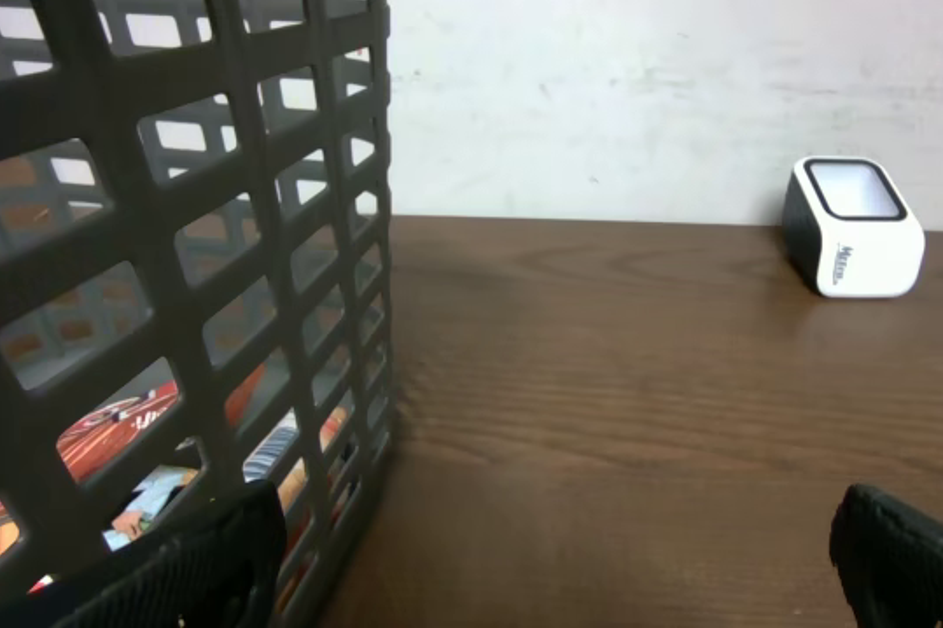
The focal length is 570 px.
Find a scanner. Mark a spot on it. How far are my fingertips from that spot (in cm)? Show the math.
Where the fingertips would meet: pixel (549, 515), depth ≈ 9.5 cm
Scanner: pixel (858, 235), depth ≈ 45.3 cm
Ahead = object depth − fingertip depth = 45.3 − 9.5 = 35.8 cm
Right of the fingertips ≈ 24.4 cm
Down from the fingertips ≈ -9.7 cm
Distance = √(ahead² + right² + down²) = √(35.8² + 24.4² + (-9.7)²) = 44.4 cm
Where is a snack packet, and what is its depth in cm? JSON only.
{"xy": [123, 418], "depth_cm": 21.8}
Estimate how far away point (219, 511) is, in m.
0.08
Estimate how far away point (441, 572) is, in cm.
26.3
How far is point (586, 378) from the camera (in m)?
0.39
